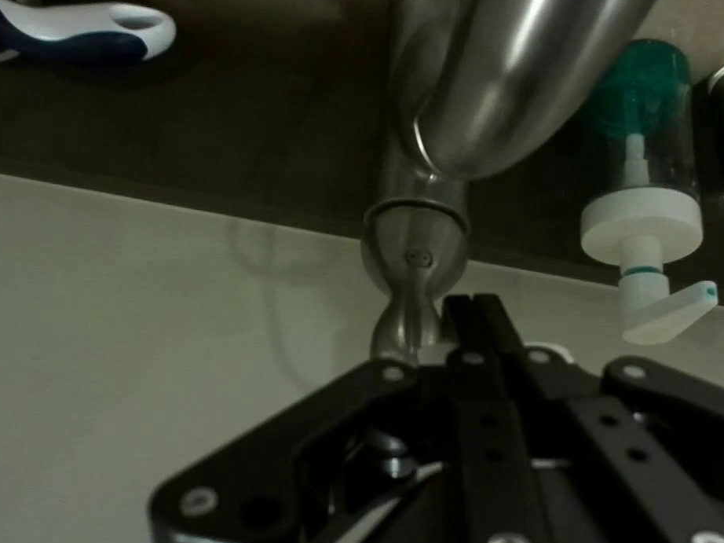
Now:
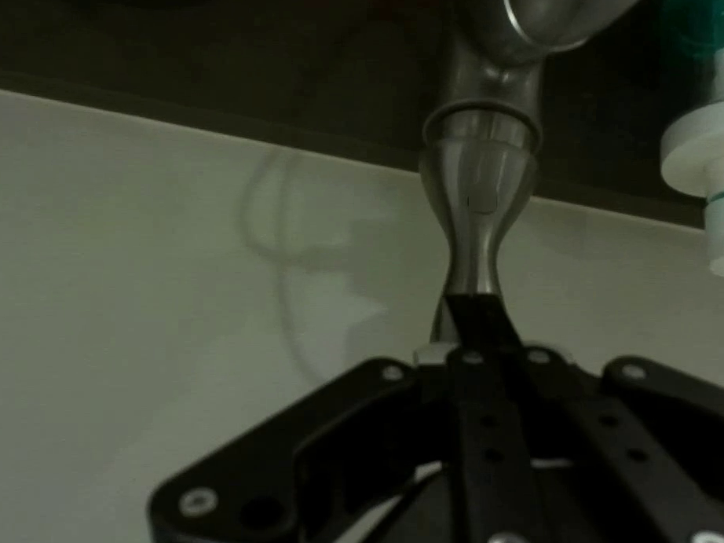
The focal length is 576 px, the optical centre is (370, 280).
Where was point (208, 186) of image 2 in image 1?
[168, 258]
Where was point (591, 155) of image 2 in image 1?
[524, 224]
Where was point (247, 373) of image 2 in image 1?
[207, 439]
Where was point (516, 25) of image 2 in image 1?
[429, 162]
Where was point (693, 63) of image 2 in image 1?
[607, 147]
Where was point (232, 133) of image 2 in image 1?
[191, 207]
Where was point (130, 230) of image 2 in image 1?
[93, 303]
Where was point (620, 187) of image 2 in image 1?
[551, 252]
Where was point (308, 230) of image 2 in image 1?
[264, 298]
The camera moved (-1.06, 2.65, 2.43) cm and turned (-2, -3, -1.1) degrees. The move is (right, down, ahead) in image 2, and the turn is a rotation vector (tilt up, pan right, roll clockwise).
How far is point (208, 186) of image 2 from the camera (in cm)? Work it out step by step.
Match in image 1: (168, 258)
Lens distortion: small
Without the rotation = (168, 258) rotated by (2, 3, 1.1) degrees = (202, 235)
Shift in y = 235 - 186 = 49 px
Pixels from centre = 235 - 280 = -45 px
Depth = (focal length × move down - pixels from centre × move ahead) / shift = (576 × 2.65 - (-45) × 2.43) / 49 = (1526.4 - (-109.35)) / 49 = 1635.75 / 49 = 33.4 cm
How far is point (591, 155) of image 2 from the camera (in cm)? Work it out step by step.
Match in image 1: (524, 224)
Lens distortion: small
Without the rotation = (524, 224) rotated by (2, 3, 1.1) degrees = (559, 206)
Shift in y = 206 - 155 = 51 px
Pixels from centre = 206 - 280 = -74 px
Depth = (focal length × move down - pixels from centre × move ahead) / shift = (576 × 2.65 - (-74) × 2.43) / 51 = (1526.4 - (-179.82)) / 51 = 1706.22 / 51 = 33.5 cm
